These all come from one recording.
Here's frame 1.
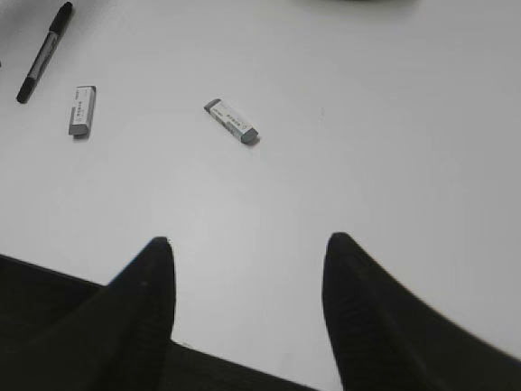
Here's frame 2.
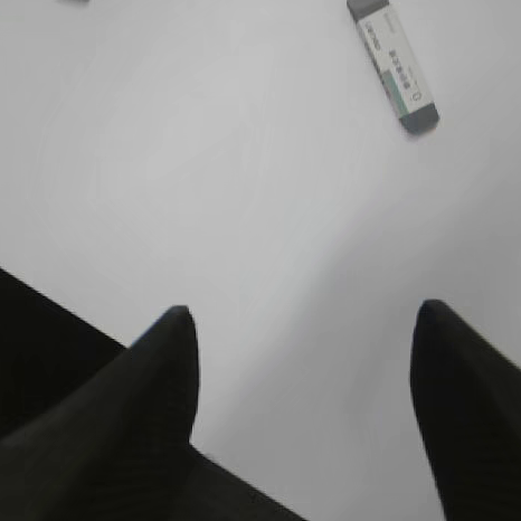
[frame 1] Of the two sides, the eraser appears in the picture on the left.
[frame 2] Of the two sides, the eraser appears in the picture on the right.
